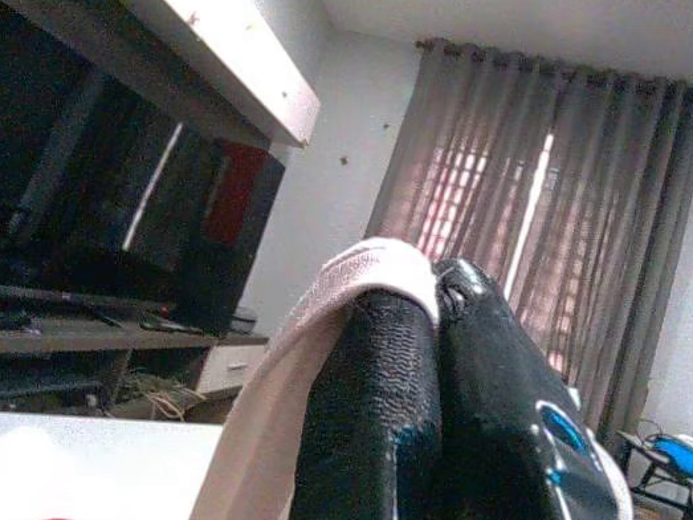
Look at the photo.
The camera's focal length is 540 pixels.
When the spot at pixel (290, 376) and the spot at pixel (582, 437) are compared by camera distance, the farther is the spot at pixel (290, 376).
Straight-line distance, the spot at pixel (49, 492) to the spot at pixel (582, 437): 53.5 centimeters.
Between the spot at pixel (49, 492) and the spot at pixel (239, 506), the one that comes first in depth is the spot at pixel (239, 506).
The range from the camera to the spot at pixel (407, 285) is 7.7 centimeters.
